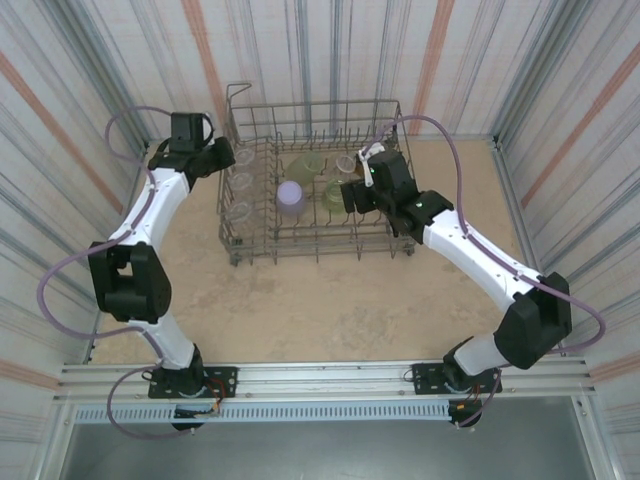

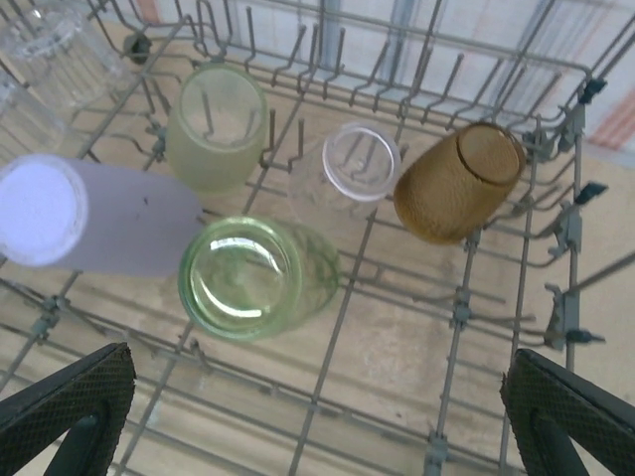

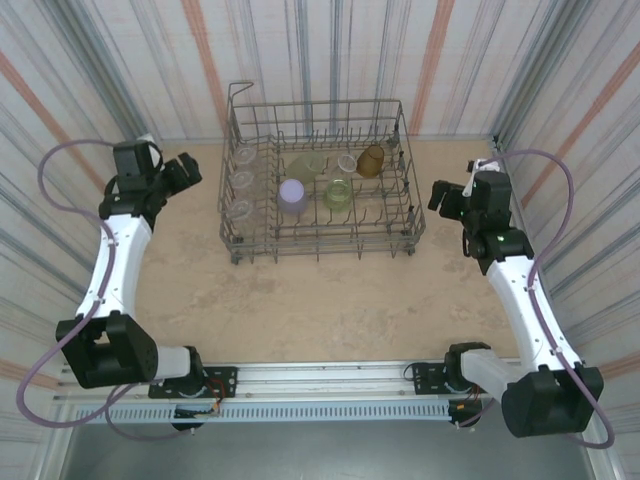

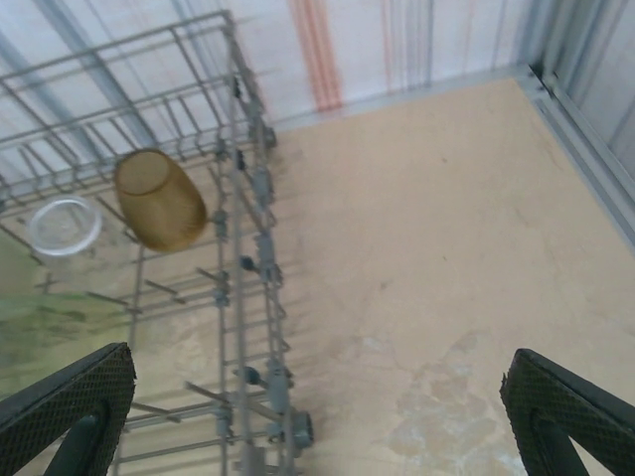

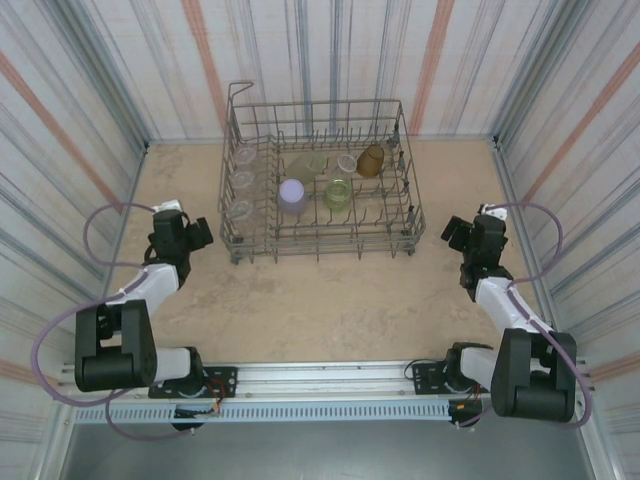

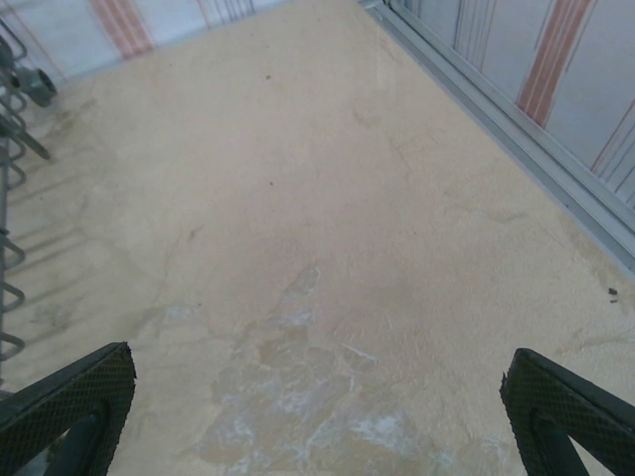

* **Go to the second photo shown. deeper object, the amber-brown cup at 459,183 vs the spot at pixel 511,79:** spot at pixel 511,79
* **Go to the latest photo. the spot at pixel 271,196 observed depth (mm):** 274
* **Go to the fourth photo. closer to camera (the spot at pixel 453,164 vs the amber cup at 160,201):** amber cup at 160,201
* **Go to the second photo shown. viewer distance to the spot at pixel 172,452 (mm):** 292
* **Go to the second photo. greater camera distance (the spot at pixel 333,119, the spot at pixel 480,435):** spot at pixel 333,119
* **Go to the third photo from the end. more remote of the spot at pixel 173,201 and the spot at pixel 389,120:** spot at pixel 389,120
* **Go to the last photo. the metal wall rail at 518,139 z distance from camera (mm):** 289
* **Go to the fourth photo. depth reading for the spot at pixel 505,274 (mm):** 354
